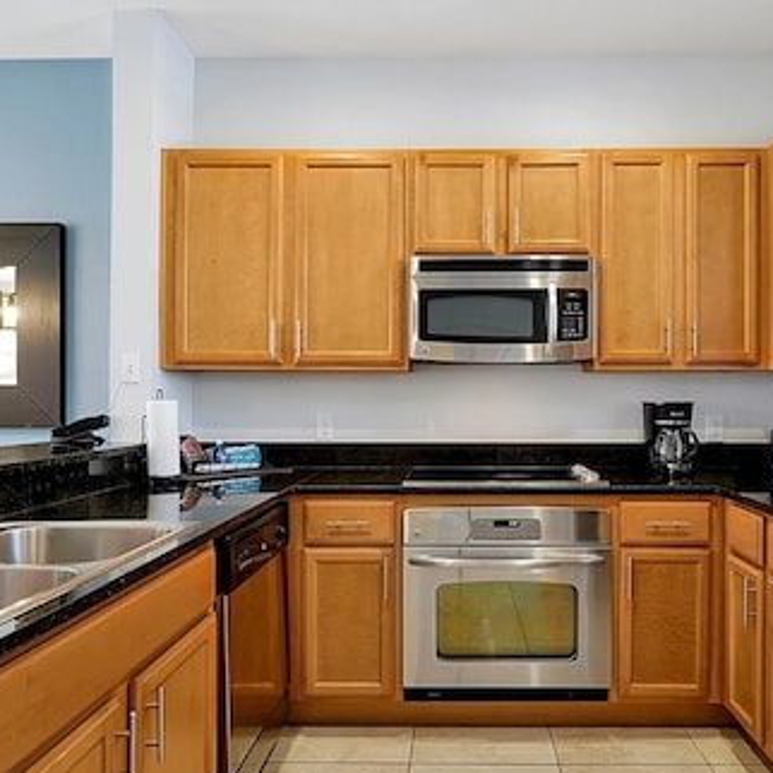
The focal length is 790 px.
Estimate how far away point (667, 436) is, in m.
3.386
